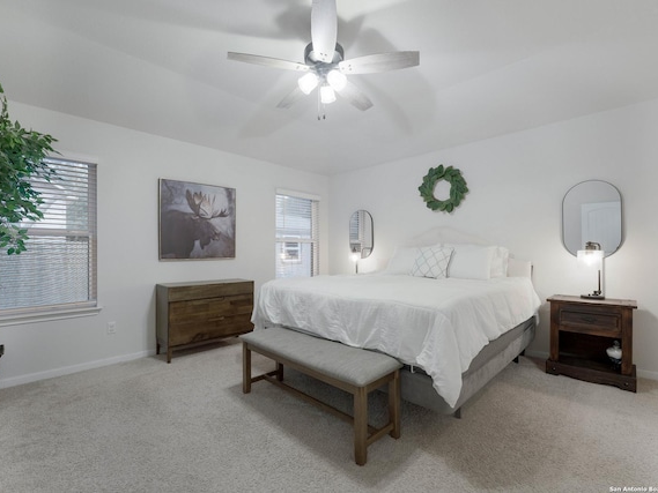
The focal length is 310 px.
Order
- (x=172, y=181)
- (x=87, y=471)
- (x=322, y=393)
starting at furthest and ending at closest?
(x=172, y=181), (x=322, y=393), (x=87, y=471)

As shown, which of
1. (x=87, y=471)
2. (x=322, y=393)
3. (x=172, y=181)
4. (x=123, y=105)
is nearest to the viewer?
(x=87, y=471)

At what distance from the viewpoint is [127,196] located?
11.0ft

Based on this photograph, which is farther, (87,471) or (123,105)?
(123,105)

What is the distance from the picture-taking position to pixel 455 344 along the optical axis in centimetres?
179

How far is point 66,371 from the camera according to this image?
298 centimetres

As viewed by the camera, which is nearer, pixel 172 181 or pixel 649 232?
pixel 649 232

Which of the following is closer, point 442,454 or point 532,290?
point 442,454

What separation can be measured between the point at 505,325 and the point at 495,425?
2.52ft

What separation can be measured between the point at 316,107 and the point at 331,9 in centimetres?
156

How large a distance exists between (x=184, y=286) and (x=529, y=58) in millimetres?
3691

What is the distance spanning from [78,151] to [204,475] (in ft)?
9.99

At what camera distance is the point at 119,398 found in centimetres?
248

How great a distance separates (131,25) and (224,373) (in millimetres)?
2786

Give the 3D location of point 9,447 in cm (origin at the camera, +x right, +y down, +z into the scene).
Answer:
(-187, 118, 191)

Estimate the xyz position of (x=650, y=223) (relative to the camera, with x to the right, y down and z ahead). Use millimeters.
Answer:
(2880, -207, 2720)

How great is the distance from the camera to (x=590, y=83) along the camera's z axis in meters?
2.55

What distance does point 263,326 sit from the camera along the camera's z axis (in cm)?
323

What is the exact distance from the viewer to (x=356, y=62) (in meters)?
1.96

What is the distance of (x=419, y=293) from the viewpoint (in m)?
2.26

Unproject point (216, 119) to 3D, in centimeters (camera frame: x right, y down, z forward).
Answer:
(-117, -133, 334)

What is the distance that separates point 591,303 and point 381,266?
8.44 feet

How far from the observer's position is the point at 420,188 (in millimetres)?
4208
